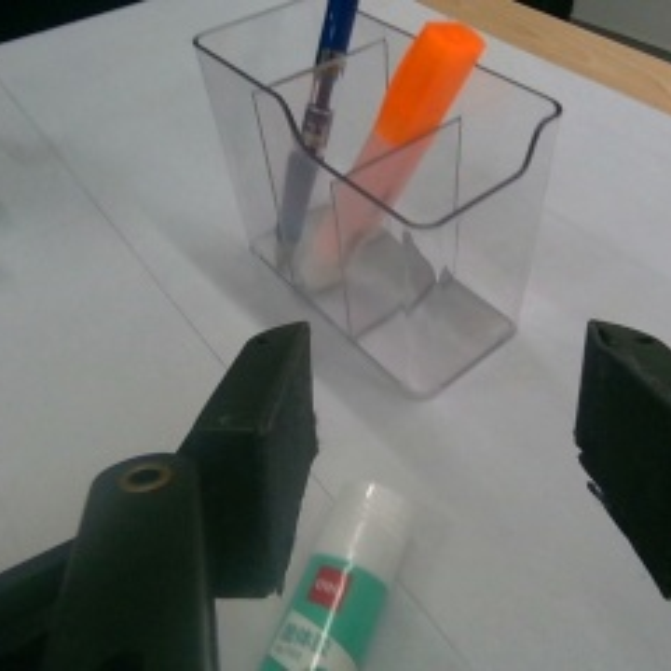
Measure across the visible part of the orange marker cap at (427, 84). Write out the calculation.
Actual span ≈ 2.1 cm
Edge pixels: (398, 67), (453, 100)
Span in pixels = √((453 - 398)² + (100 - 67)²) = 64 px
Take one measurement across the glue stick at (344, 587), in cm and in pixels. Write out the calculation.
Actual span ≈ 2.3 cm
Edge pixels: (306, 571), (380, 603)
Span in pixels = √((380 - 306)² + (603 - 571)²) = 81 px
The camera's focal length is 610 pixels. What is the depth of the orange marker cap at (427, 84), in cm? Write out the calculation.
Depth = focal length · actual span / span in pixels = 610 · 2.1 / 64 = 20.0 cm
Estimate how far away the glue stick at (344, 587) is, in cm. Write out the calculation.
Depth = focal length · actual span / span in pixels = 610 · 2.3 / 81 = 17.3 cm
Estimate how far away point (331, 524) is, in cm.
18.2
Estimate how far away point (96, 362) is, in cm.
25.3
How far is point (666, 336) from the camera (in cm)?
25.3
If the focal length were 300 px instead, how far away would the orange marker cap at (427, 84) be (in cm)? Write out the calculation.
Depth = focal length · actual span / span in pixels = 300 · 2.1 / 64 = 9.8 cm
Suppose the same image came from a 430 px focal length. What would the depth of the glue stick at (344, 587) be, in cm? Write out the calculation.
Depth = focal length · actual span / span in pixels = 430 · 2.3 / 81 = 12.2 cm
